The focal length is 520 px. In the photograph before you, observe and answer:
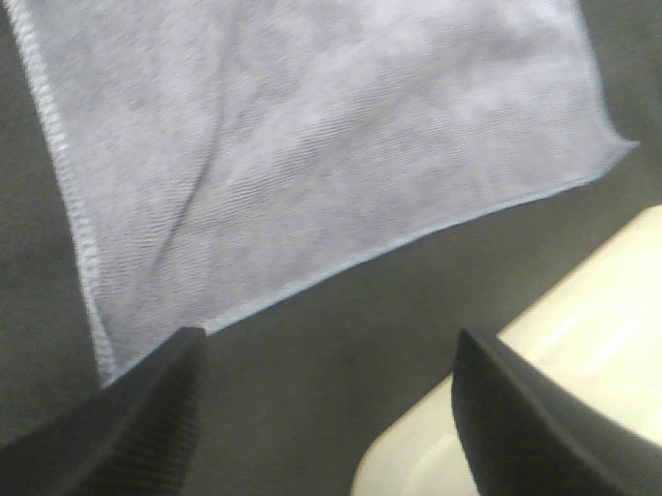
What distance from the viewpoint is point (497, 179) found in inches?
11.23

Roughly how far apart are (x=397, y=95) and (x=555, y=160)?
0.117 metres

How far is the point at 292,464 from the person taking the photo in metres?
0.218

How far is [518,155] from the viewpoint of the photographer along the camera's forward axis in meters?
0.294

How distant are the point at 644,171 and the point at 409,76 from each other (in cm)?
20.0

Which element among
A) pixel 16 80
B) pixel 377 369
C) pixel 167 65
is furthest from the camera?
pixel 377 369

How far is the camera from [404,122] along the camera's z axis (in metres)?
0.256

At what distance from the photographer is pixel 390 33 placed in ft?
0.832

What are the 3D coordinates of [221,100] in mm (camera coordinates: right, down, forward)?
(-44, -52, 210)

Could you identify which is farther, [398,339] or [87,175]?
[398,339]

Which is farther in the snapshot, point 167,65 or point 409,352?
point 409,352

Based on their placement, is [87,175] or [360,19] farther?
[360,19]

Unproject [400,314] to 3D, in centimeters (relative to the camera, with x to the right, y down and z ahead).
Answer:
(3.3, 4.1, 24.9)

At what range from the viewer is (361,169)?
0.242 meters

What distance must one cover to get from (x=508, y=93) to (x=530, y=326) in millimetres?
129

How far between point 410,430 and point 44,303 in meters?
0.155

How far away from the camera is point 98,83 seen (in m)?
0.188

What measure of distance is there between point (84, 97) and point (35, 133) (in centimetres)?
2.1

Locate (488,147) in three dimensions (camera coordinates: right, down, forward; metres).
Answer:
(0.086, -0.045, 0.283)

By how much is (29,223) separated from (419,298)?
169 mm

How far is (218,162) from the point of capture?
20.8cm

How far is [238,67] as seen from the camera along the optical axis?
215 mm

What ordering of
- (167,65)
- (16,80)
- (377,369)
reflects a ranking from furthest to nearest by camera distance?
(377,369)
(167,65)
(16,80)
